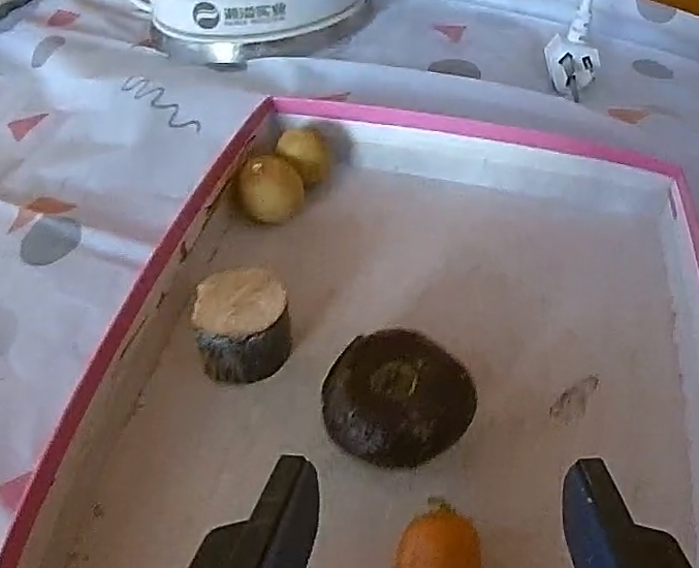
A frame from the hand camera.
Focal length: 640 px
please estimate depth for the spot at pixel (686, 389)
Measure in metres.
Roughly 0.195 metres.

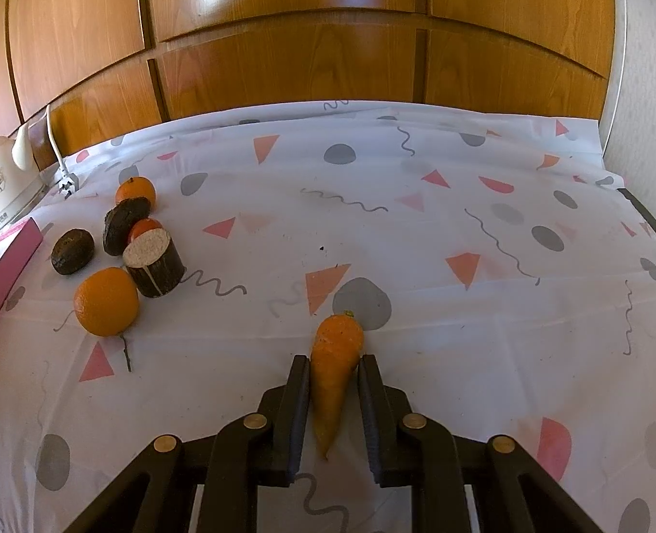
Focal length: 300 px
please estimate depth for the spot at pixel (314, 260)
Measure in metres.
Roughly 0.172 metres.

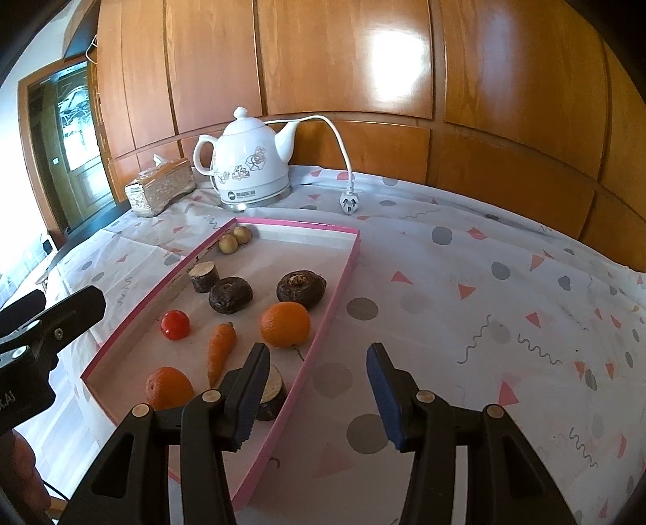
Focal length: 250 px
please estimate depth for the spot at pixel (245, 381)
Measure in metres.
Roughly 0.084 metres.

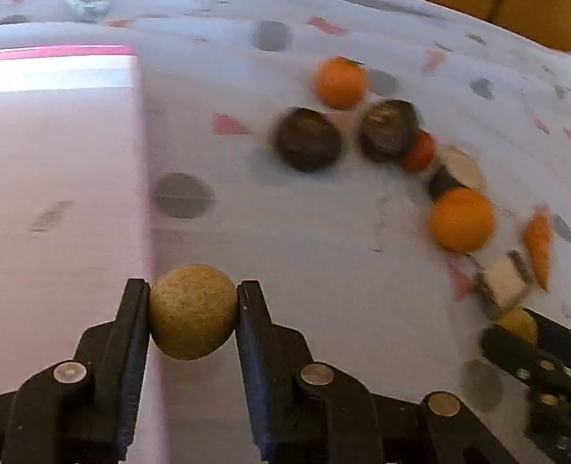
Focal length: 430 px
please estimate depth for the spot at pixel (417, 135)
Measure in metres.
Roughly 0.265 metres.

